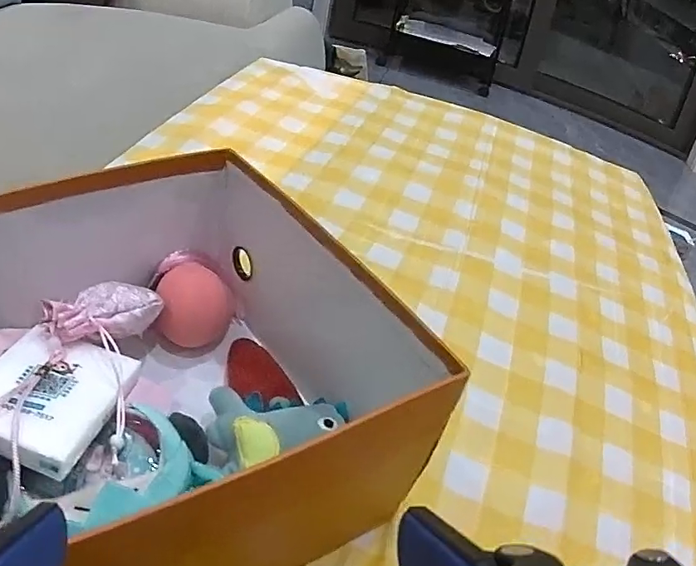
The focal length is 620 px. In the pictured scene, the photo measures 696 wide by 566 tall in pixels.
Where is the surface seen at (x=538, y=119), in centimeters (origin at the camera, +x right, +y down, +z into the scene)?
(72.1, -61.5, 219.6)

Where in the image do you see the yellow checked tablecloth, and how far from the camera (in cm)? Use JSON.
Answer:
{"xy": [536, 322], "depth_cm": 48.6}

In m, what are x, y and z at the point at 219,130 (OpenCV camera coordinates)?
(-0.130, -0.163, 0.634)

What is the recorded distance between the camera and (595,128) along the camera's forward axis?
2316mm

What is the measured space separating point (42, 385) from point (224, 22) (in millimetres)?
950

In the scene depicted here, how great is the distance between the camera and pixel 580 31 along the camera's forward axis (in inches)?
90.57

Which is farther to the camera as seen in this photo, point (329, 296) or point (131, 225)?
point (131, 225)

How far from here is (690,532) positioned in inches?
13.86

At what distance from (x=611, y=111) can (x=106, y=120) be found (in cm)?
231.0

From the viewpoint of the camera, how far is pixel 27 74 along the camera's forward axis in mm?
678

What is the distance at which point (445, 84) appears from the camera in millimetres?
2230

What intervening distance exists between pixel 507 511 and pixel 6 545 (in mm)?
299

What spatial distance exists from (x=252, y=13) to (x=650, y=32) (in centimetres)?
193.0

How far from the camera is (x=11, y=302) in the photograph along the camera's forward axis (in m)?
0.321

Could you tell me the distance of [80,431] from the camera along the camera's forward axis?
255mm

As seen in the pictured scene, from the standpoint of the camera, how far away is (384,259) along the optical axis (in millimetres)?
506

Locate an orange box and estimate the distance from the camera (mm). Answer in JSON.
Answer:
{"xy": [244, 514], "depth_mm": 204}

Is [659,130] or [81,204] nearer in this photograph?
[81,204]

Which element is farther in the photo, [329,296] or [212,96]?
[212,96]
